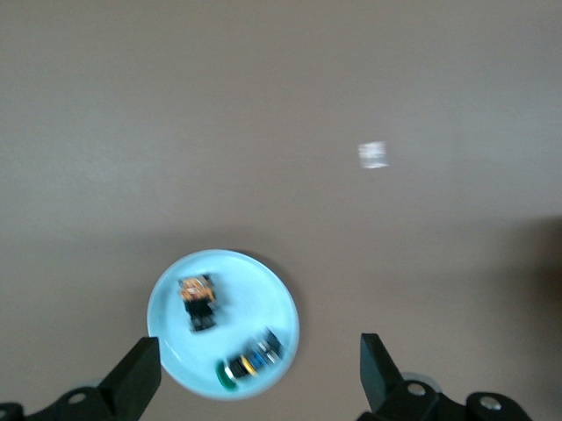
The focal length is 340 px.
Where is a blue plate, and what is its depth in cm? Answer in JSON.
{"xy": [255, 302], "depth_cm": 43.1}
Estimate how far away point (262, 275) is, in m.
0.428
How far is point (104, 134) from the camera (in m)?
0.435
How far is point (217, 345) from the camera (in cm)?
43.8
